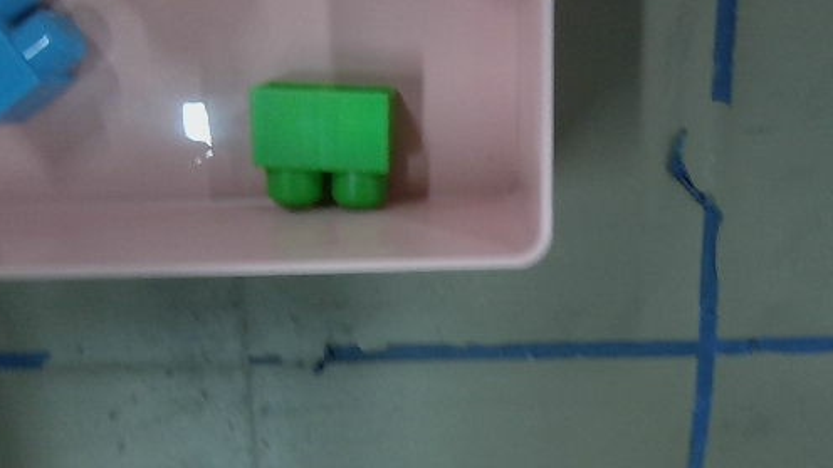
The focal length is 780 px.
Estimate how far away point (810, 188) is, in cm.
41.1
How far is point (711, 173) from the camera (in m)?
0.408
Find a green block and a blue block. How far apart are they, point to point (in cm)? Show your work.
Green block: pixel (314, 131), depth ≈ 36.4 cm
Blue block: pixel (31, 51), depth ≈ 35.0 cm
Offset in the image plane ≈ 13.0 cm
Depth offset = 36.4 − 35.0 = 1.4 cm
Total distance = √(offset in the image plane² + depth offset²) = √(13.0² + 1.4²) = 13.1 cm
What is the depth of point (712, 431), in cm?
44.6
